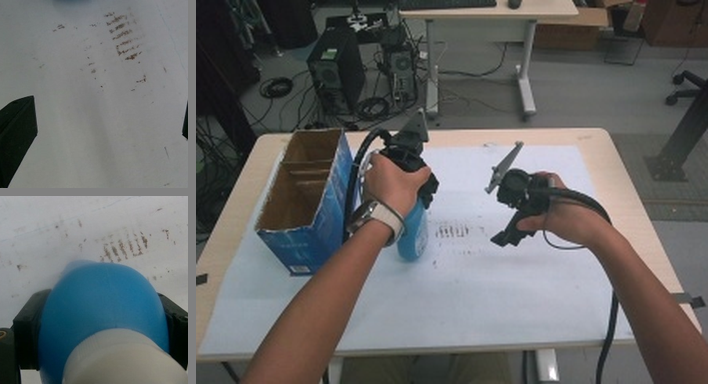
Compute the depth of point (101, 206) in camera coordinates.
23.4 centimetres
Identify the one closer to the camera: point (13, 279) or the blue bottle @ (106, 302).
the blue bottle @ (106, 302)
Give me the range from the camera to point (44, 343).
7.6 centimetres
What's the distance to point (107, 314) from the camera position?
7.3 centimetres
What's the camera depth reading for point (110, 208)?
23.6 centimetres
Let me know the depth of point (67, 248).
23.6 centimetres
